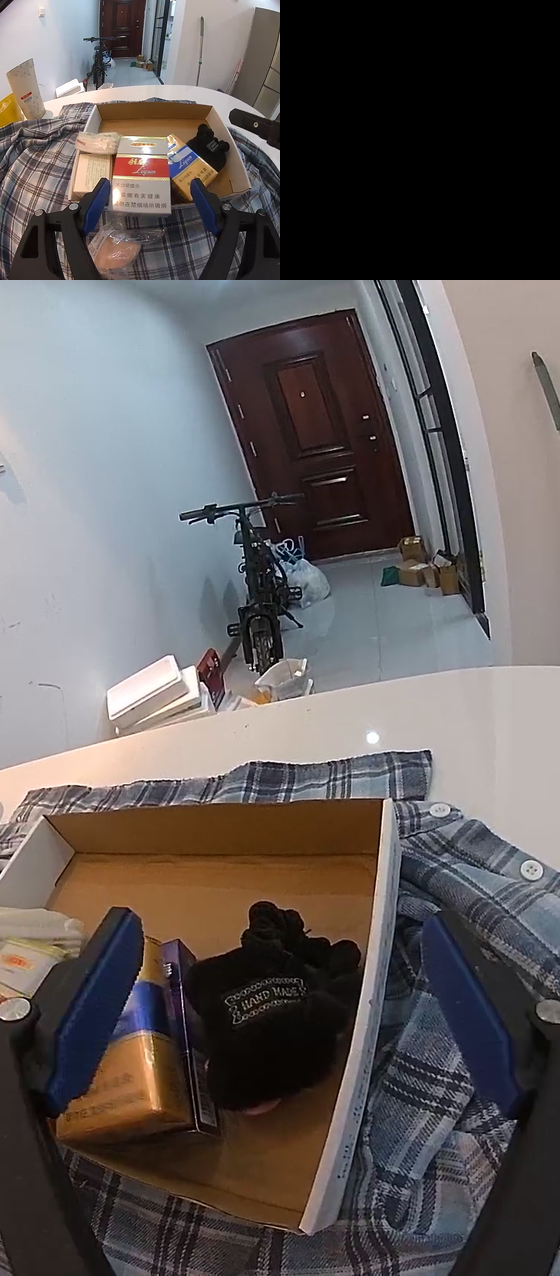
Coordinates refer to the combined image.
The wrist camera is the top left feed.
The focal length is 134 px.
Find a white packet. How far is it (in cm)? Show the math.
Location: (96, 141)
Endpoints: (97, 154), (98, 133)
Span in pixels = √((98 - 97)² + (154 - 133)²) = 21 px
Real span ≈ 2.4 cm
Depth = focal length × real span / span in pixels = 134 × 2.4 / 21 = 15.3 cm
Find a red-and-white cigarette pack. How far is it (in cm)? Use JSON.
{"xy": [141, 182], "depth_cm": 12.1}
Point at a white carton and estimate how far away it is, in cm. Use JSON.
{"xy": [92, 171], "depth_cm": 13.5}
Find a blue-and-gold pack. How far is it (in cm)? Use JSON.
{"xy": [190, 165], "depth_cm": 15.7}
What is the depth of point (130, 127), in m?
0.251
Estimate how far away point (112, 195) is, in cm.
11.0
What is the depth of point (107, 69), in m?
2.403
